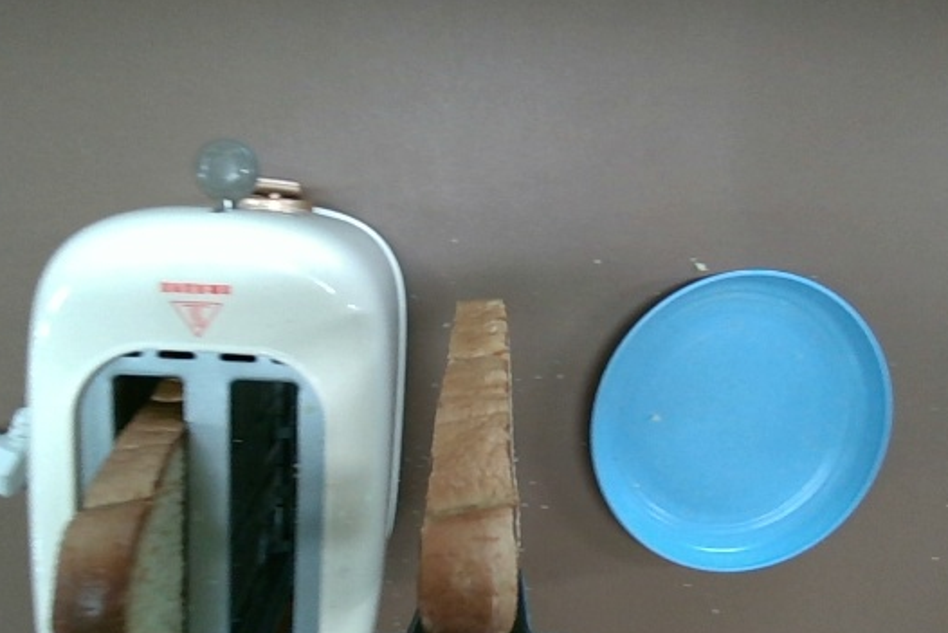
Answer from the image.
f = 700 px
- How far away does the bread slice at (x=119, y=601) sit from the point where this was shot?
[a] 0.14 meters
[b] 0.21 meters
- [b] 0.21 meters
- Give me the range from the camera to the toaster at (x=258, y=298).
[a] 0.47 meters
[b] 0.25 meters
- [b] 0.25 meters
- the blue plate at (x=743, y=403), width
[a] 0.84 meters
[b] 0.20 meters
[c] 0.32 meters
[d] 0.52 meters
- [b] 0.20 meters
